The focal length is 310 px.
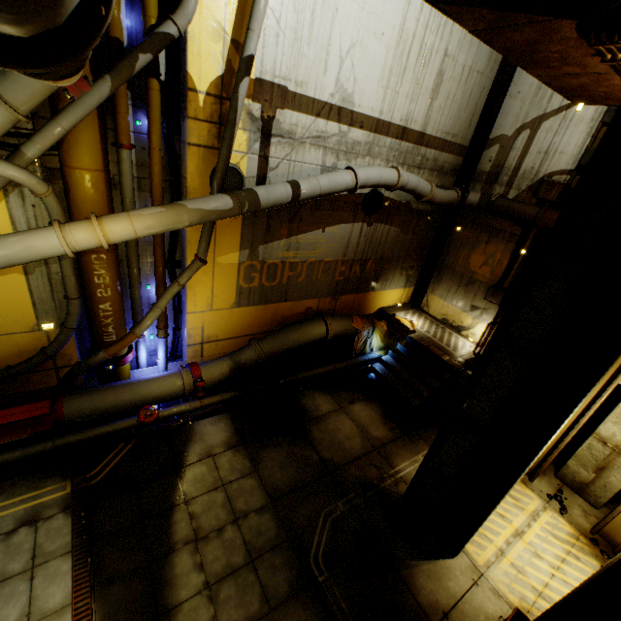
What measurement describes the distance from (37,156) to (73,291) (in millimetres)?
2509

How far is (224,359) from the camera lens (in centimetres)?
849

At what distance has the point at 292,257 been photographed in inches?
361

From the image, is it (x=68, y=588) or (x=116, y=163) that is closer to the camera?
(x=68, y=588)

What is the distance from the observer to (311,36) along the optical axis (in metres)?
6.60

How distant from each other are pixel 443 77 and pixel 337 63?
378 cm

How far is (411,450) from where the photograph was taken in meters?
8.16

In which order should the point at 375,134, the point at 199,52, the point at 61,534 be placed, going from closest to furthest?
the point at 61,534, the point at 199,52, the point at 375,134

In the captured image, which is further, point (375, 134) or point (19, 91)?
point (375, 134)

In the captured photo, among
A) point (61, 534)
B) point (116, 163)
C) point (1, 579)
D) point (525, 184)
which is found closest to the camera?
point (1, 579)

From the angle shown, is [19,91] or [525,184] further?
[525,184]

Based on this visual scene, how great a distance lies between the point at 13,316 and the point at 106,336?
1629mm

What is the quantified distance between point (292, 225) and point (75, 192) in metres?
4.82

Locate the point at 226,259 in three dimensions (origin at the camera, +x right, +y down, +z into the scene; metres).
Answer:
(-2.18, -1.33, 8.08)

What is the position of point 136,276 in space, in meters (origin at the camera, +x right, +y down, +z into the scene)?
(-4.00, -0.79, 7.12)

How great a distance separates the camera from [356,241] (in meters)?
10.2

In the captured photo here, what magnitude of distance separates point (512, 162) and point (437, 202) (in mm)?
2951

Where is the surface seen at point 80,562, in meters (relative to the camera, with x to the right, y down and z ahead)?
(-3.68, 4.02, 4.96)

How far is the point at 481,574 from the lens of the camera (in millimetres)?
5918

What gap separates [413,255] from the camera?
12.3 m

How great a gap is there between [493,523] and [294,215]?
8715mm

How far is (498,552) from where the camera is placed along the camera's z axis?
20.8 ft

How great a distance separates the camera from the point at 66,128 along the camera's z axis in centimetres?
503
